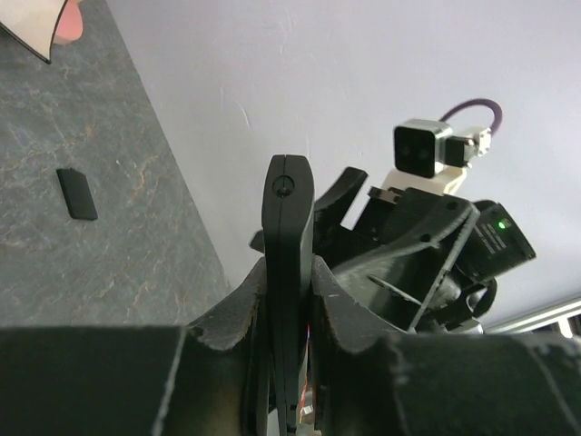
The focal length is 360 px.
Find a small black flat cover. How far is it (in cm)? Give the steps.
Pixel: (76, 193)
Edge pixels: (69, 168), (85, 219)
Size in pixels = sqrt((85 - 69)^2 + (219 - 168)^2) = 53 px
Actual size ≈ 6.0 cm
Distance = focal length * actual size / size in pixels = 360 * 6.0 / 53 = 40.8 cm
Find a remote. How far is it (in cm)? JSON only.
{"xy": [289, 227], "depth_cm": 8.7}
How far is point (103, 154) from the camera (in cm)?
47.5
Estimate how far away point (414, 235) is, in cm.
23.1
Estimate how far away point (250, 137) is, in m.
0.761
